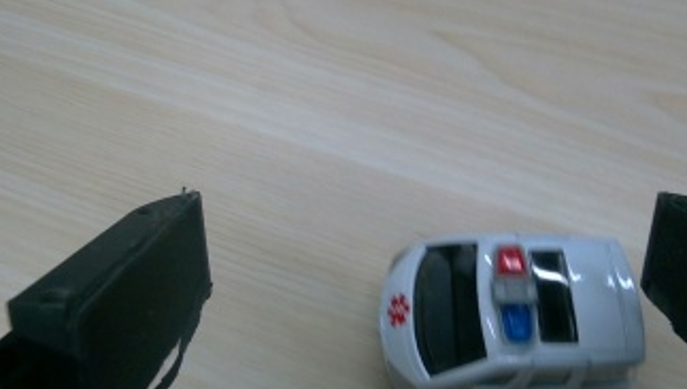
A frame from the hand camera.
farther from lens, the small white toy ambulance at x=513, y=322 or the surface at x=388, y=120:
the surface at x=388, y=120
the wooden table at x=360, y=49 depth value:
18.7 cm
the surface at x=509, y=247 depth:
10.4 cm
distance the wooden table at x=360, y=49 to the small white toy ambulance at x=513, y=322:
12.8 cm
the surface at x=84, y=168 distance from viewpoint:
17.3 cm
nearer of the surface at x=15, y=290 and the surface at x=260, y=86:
the surface at x=15, y=290
